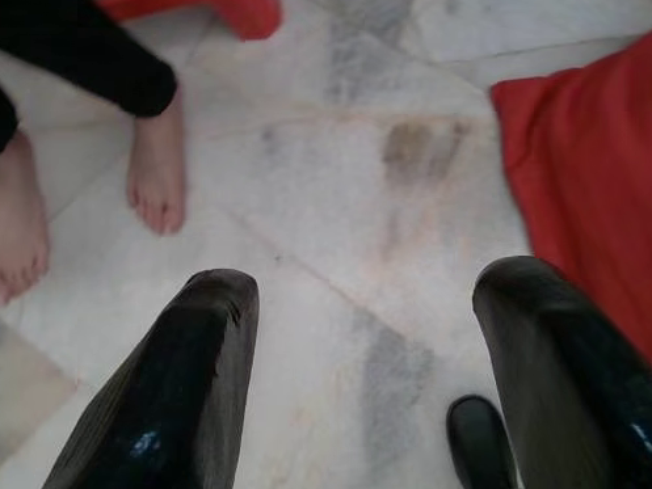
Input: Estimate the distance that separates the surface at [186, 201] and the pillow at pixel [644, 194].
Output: Close to 563 millimeters.
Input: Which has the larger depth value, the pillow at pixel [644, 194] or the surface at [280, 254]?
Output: The surface at [280, 254], by depth.
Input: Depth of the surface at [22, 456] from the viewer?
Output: I'd estimate 752 millimeters.
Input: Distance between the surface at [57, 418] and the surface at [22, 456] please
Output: I get 77 millimeters.
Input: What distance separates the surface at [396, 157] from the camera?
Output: I'd estimate 697 millimeters.
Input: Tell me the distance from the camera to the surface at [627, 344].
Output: I'd say 66 millimeters.
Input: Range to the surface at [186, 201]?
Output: The depth is 751 millimeters.
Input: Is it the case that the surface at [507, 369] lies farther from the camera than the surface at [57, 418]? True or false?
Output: False.
